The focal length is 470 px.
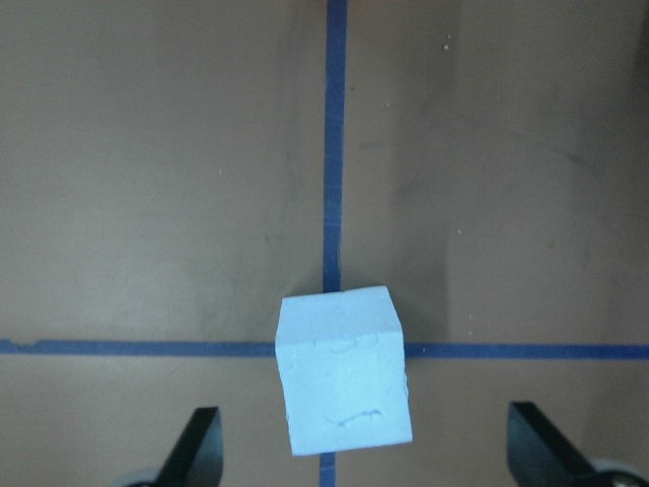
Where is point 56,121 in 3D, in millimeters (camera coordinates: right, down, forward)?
(-141, -64, 246)

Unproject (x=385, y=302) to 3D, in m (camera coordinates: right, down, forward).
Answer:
(0.031, 0.031, 0.249)

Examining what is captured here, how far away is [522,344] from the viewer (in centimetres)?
28.3

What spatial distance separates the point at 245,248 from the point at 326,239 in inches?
1.78

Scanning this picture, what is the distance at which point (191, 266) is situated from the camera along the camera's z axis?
0.880ft

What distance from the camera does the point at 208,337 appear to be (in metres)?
0.280

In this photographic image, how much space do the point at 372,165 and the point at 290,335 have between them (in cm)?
9.9

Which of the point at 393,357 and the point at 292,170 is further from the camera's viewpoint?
the point at 292,170

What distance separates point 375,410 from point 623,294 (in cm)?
16.6

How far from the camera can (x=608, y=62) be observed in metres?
0.240

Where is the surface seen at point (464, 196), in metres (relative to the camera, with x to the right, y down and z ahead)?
(0.076, -0.026, 0.258)

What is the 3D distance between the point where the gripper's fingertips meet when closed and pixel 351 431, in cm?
7.6

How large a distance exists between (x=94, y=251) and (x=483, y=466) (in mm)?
275

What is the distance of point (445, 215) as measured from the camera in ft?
0.858

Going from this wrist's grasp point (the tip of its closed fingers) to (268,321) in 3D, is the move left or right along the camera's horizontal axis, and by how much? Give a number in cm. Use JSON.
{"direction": "left", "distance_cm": 4.6}

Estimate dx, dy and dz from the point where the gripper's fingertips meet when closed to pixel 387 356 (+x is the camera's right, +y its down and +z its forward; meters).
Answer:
(0.017, -0.005, 0.058)

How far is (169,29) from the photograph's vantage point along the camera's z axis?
234 millimetres

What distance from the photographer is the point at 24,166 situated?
9.92 inches

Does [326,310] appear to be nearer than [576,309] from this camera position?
Yes

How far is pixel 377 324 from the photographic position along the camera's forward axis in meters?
0.226

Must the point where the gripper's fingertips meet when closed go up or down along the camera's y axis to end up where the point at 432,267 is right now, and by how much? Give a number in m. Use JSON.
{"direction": "up", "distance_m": 0.044}

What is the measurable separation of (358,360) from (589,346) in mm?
158

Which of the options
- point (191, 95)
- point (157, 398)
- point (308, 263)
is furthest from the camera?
point (157, 398)

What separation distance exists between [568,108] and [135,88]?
0.737 feet

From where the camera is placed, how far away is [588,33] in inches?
9.30

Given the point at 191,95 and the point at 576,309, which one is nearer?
the point at 191,95

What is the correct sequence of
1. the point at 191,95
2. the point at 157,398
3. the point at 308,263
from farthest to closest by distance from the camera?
1. the point at 157,398
2. the point at 308,263
3. the point at 191,95
